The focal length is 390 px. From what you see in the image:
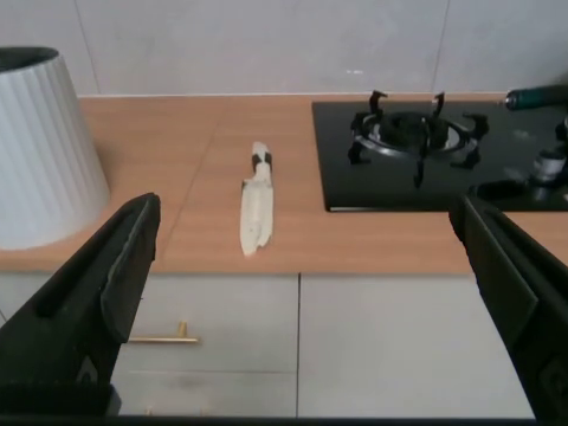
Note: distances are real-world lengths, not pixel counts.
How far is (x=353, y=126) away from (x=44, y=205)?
1.697 feet

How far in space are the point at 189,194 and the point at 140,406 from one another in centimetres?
39.9

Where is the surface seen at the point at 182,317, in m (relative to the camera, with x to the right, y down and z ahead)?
(-0.135, 0.140, 0.511)

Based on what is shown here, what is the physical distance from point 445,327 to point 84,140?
0.527m

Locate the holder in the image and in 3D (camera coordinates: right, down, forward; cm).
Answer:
(8, 141), at (-27.4, -7.2, 37.7)

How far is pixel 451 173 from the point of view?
589 mm

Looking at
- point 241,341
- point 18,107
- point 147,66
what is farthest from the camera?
point 147,66

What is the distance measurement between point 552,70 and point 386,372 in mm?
795

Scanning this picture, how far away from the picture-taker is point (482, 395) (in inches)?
26.02

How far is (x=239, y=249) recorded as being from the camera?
1.479ft

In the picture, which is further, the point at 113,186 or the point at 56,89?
the point at 113,186

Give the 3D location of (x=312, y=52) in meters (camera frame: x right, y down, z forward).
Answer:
(0.065, -0.363, 0.870)

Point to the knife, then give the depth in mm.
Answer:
(256, 213), 491 mm

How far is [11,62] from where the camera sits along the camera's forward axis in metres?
0.416

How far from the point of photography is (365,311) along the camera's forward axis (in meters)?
0.504

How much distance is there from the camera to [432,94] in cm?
91.8

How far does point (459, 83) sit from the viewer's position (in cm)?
90.8

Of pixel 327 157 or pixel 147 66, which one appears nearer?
pixel 327 157

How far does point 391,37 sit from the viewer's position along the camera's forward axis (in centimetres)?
84.9
